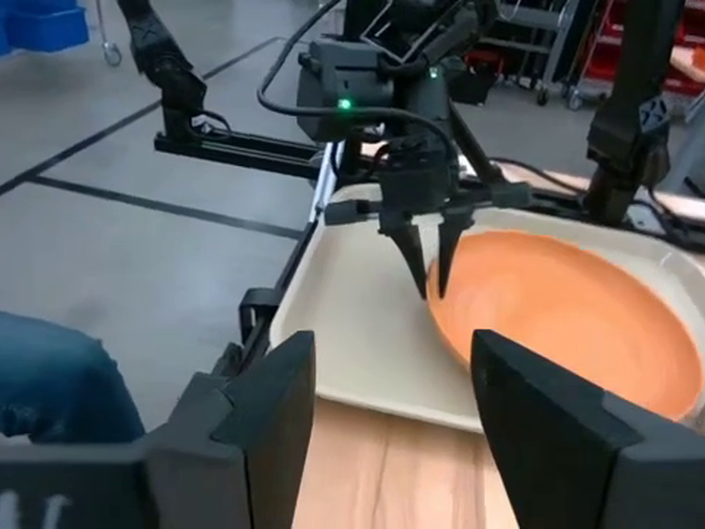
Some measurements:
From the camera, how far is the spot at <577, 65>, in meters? 3.310 meters
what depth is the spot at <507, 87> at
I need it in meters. 3.611 meters
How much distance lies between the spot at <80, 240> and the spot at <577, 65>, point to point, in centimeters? 328.9 centimeters
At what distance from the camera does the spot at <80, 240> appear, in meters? 1.801 meters
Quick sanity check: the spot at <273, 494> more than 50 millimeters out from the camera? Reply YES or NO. YES
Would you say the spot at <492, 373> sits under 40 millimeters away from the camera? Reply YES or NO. NO
